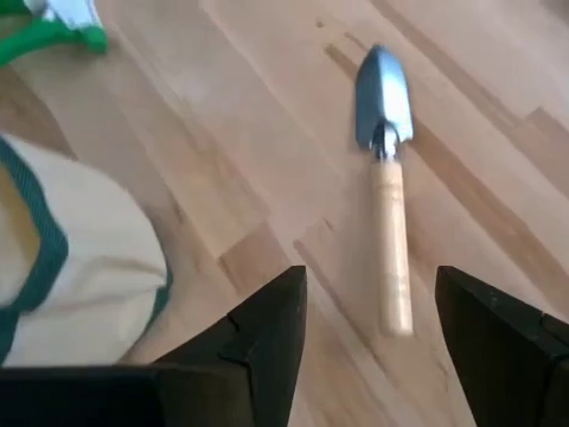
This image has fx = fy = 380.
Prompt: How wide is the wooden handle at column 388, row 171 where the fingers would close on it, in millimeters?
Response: 15mm.

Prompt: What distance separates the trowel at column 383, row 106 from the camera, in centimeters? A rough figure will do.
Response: 23cm.

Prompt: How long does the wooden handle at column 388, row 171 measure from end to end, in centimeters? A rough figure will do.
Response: 9cm.

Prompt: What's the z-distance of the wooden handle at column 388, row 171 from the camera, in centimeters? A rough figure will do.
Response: 21cm.

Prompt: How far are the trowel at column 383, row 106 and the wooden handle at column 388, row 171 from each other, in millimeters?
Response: 45mm.

